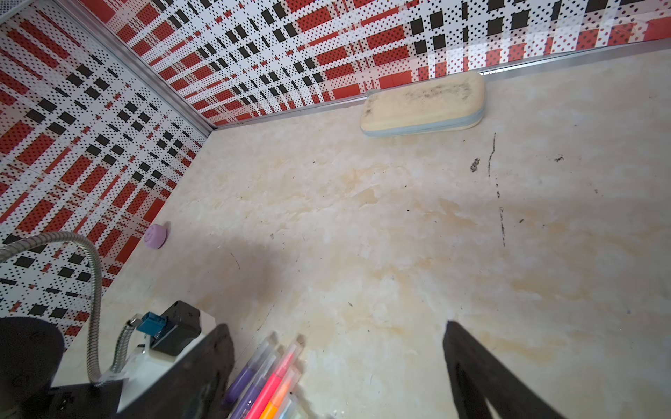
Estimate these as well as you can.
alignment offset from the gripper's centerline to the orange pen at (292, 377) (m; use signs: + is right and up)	(-0.053, -0.191)
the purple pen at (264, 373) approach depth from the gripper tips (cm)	10.5
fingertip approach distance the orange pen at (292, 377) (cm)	9.3
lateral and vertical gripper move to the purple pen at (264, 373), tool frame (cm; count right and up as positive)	(-9.0, -20.6)
